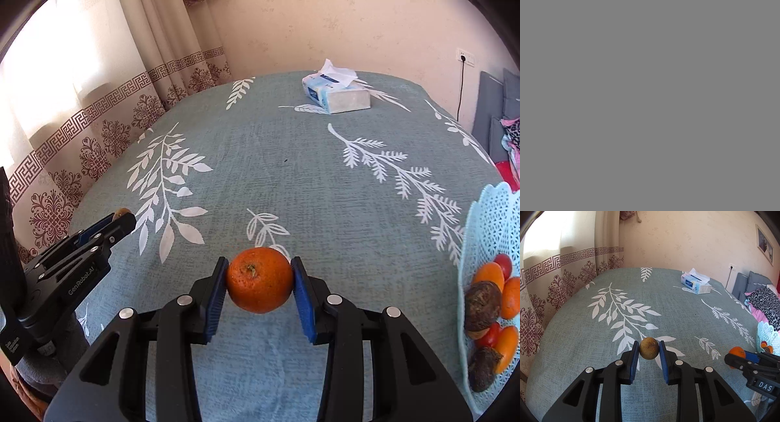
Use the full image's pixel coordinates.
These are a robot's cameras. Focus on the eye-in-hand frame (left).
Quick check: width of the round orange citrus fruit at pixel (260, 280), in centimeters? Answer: About 3.7 centimeters, judging by the image.
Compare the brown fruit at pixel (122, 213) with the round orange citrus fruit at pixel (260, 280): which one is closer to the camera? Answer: The round orange citrus fruit sits closer.
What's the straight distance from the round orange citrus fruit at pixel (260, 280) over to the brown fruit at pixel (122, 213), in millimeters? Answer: About 156 millimeters.
